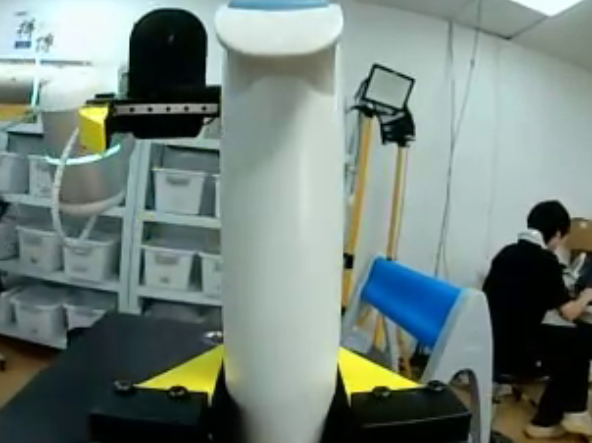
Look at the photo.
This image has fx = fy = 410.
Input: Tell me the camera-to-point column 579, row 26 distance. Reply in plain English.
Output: Roughly 2.36 meters from the viewpoint.
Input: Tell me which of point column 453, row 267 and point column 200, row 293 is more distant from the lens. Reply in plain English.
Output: Farther: point column 453, row 267
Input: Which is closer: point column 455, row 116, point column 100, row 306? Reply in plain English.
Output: It's point column 100, row 306.
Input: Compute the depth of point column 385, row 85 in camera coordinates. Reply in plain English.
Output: That's 2.02 meters.
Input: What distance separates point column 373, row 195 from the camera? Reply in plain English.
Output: Depth: 2.77 meters.
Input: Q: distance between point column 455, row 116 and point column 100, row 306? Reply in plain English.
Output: Around 2.74 meters, point to point.
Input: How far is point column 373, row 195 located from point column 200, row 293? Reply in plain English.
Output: Best guess: 1.32 meters.
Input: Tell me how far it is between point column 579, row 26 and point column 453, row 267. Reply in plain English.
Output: Around 2.14 meters, point to point.
